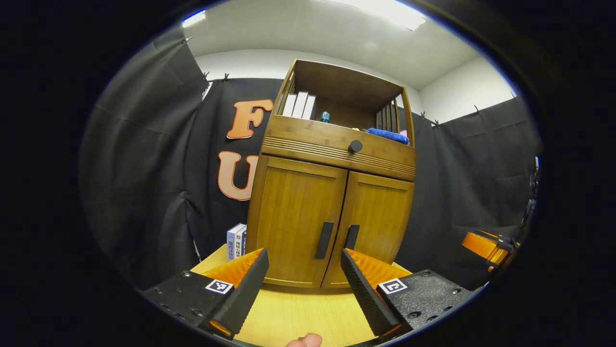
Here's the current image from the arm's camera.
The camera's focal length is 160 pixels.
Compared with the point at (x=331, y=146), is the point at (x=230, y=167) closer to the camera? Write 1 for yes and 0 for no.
0
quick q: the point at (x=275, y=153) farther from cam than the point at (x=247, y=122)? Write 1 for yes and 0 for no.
0
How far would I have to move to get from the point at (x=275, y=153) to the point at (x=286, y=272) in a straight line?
Just about 0.459 metres.
